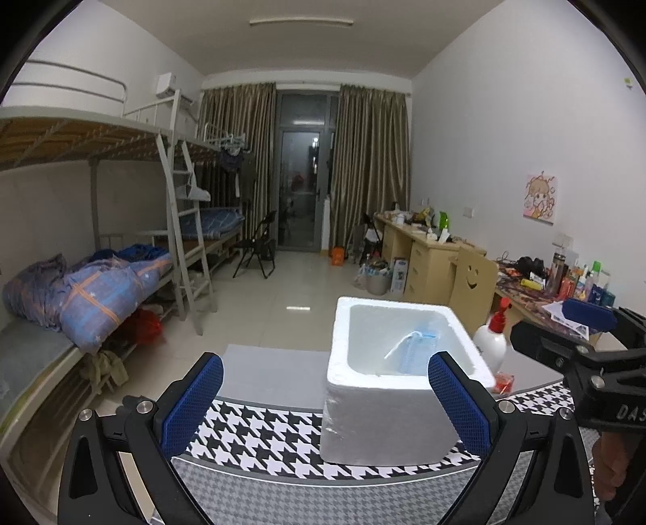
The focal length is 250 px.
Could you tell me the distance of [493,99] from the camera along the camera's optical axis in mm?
1304

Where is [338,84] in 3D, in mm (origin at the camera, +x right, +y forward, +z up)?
(214, 2922, 3013)

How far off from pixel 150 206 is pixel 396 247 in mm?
2932

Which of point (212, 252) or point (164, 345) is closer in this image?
point (164, 345)

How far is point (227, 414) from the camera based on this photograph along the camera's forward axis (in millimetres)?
318

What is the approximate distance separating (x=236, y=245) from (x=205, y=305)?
1.190m

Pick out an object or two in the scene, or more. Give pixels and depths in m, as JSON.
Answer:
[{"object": "small red packet", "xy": [504, 382], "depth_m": 0.358}, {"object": "white foam box", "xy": [384, 408], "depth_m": 0.206}, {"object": "houndstooth table cloth", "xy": [263, 436], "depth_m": 0.292}, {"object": "red trigger", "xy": [493, 339], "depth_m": 0.304}]

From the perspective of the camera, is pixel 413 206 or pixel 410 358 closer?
pixel 410 358

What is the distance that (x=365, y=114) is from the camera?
307.5 cm

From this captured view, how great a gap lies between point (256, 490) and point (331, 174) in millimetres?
3814

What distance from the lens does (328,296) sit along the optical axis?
2.511 m

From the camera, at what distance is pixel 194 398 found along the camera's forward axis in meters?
0.078

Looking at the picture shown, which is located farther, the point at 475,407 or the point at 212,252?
the point at 212,252

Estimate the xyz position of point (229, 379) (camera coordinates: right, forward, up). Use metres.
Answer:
(-0.167, 0.390, -0.173)

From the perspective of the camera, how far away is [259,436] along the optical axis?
0.291m

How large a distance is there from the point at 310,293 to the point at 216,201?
7.287 ft

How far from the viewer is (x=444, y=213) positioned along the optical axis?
2.394 meters

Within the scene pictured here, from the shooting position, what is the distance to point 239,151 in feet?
7.962
